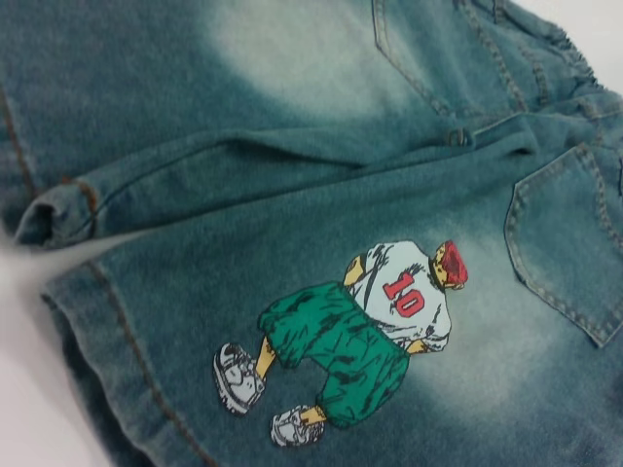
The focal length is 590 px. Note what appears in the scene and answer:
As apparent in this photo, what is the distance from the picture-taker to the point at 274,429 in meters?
0.22

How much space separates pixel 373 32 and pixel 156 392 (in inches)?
11.01

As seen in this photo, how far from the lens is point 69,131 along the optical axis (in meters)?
0.23

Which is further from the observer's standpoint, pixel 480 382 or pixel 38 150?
pixel 480 382

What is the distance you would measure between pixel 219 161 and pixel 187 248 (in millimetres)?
49

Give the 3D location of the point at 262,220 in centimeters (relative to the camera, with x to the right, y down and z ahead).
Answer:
(-1.8, -0.7, 24.6)

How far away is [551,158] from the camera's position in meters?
0.41

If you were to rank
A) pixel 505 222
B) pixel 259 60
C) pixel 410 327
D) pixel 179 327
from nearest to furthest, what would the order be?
pixel 179 327 < pixel 410 327 < pixel 259 60 < pixel 505 222

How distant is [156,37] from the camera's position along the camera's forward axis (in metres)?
0.28

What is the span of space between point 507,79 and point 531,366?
0.776ft

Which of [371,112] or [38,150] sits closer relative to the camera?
[38,150]

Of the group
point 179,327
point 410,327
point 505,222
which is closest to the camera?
point 179,327

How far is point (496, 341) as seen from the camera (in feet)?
1.01

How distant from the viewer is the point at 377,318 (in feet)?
0.88

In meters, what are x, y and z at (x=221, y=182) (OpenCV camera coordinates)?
(-0.035, -0.023, 0.250)

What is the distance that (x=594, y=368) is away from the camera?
1.138 feet

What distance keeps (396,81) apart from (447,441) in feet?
0.72

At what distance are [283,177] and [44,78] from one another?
0.346ft

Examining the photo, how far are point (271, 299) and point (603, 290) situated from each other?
26.0cm

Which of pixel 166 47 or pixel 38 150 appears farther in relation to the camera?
pixel 166 47

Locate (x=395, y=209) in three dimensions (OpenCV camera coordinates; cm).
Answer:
(4.7, -1.5, 30.7)

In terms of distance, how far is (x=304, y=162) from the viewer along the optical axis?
0.926ft

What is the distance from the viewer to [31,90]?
232mm
